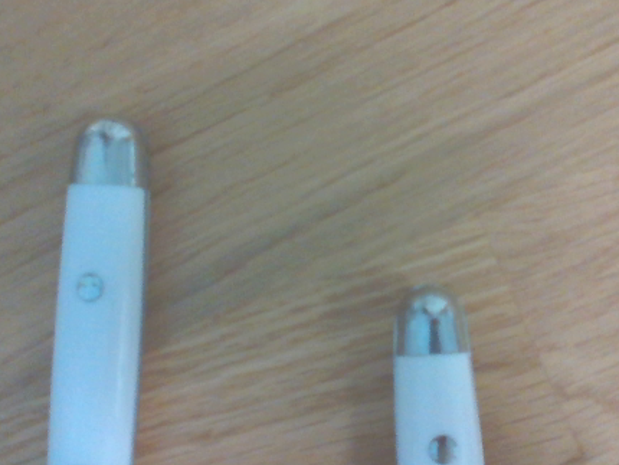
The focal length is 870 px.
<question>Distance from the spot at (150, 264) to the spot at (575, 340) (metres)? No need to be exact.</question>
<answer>~0.08 m</answer>
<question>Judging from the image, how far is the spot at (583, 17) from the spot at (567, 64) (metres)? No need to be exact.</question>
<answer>~0.01 m</answer>
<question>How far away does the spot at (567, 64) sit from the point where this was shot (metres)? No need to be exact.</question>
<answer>~0.17 m</answer>
